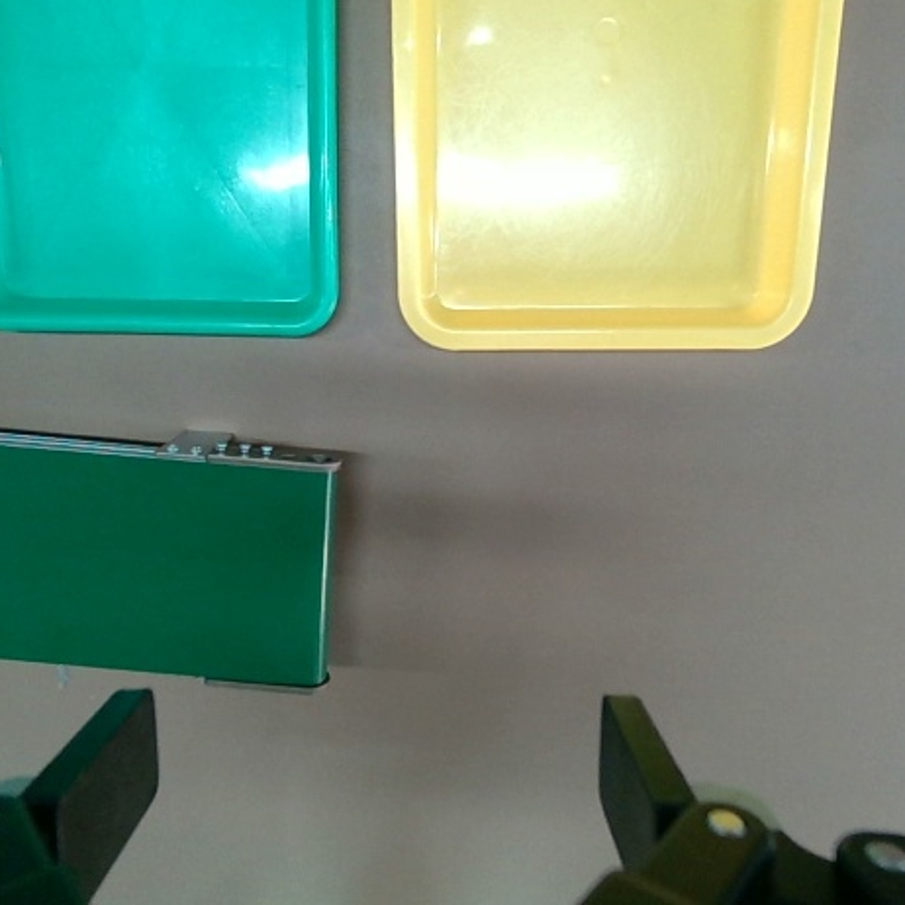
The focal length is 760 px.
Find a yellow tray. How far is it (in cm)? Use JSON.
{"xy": [612, 126], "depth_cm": 48.3}
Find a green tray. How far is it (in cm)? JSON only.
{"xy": [138, 112], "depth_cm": 49.0}
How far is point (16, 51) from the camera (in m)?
0.48
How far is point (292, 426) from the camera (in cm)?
53.6
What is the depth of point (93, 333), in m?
0.52
